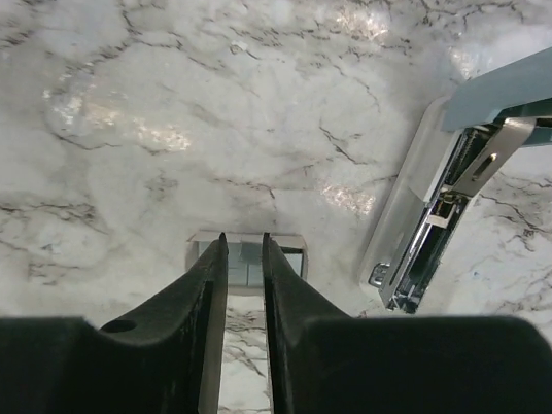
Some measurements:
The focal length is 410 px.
[request] checking depth order, the point at 442,294 or the point at 90,41 nearer the camera?
[reply] The point at 90,41, by the look of it.
[request] checking depth order, the point at 234,119 or the point at 529,106 nearer the camera?
[reply] The point at 529,106, by the look of it.
[request] checking depth order, the point at 352,61 or the point at 343,246 nearer the camera?
[reply] The point at 352,61, by the look of it.
[request] Could you work out the distance between the point at 442,294 and the point at 343,246? In cm, please.
[reply] That's roughly 6.3 cm.
[request] distance camera the point at 250,146
In cm, please.
[reply] Its depth is about 18.8 cm.
[request] How far do you reckon the point at 234,119 is from the point at 352,61? In cm, please.
[reply] Best guess: 5.8 cm.
[request] What's the length of the vector from the point at 250,146 to the point at 90,41? In cm, please.
[reply] Around 8.3 cm, point to point.
